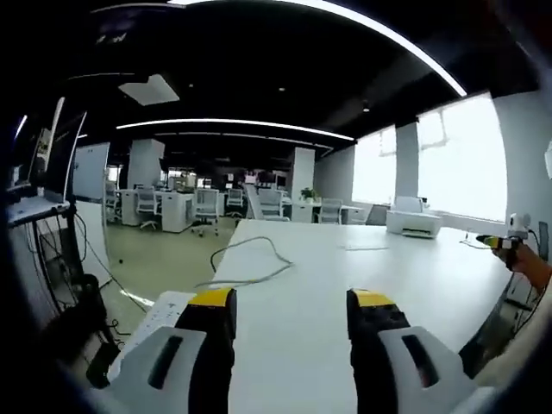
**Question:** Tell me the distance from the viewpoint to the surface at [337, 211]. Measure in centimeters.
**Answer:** approx. 356.5 centimeters

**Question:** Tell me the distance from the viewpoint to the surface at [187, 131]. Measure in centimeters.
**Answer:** approx. 469.7 centimeters

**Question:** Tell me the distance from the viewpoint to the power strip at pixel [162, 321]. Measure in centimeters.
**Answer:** approx. 16.9 centimeters

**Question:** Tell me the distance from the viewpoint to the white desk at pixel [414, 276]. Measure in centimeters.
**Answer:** approx. 41.9 centimeters

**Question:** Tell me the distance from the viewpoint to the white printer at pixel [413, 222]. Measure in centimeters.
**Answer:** approx. 102.5 centimeters

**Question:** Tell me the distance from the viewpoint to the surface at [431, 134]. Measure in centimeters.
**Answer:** approx. 224.4 centimeters

